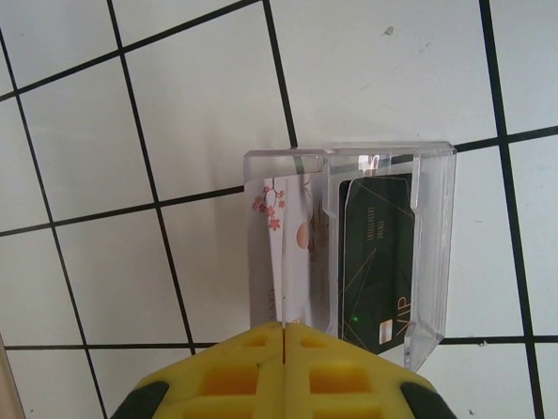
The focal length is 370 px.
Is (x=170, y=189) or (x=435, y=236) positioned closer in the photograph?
(x=435, y=236)

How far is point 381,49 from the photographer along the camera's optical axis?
0.183 metres

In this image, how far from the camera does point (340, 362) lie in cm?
7.1

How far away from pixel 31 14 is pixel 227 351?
287 mm

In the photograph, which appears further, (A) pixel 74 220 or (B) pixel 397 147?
(A) pixel 74 220

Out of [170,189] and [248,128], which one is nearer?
[248,128]

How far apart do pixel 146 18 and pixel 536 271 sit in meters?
0.255

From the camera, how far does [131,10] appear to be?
225 mm

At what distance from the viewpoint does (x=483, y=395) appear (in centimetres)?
19.6

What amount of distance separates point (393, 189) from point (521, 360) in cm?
11.5

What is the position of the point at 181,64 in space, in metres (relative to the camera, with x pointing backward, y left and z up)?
(-0.220, 0.058, 0.087)

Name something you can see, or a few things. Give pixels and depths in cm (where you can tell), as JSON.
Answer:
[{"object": "clear plastic tray", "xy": [353, 154]}, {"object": "dark card", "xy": [377, 262], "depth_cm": 16.5}]

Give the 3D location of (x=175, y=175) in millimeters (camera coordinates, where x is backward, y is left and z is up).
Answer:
(-235, 66, 22)

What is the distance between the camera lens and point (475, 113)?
0.174 meters

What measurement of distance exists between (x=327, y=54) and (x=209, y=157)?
0.292 ft

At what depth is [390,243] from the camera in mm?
167

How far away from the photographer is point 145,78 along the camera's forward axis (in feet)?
0.755

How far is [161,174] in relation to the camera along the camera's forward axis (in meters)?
0.239
